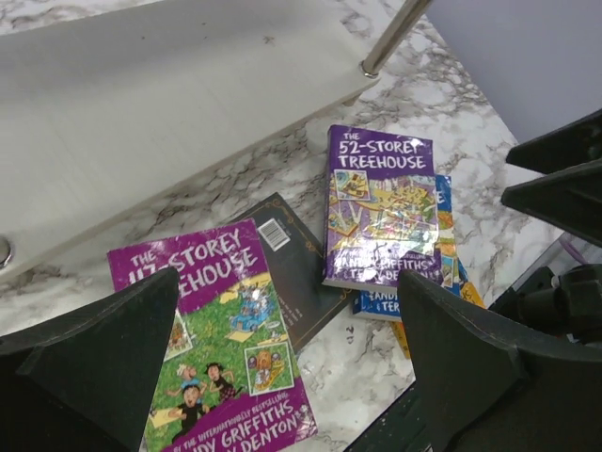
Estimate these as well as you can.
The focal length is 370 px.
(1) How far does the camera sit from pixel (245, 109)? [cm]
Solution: 40.2
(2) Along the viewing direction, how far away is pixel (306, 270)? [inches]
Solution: 15.6
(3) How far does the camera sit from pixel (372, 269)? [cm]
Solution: 38.9
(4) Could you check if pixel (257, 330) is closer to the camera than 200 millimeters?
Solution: no
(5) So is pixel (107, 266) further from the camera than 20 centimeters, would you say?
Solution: yes
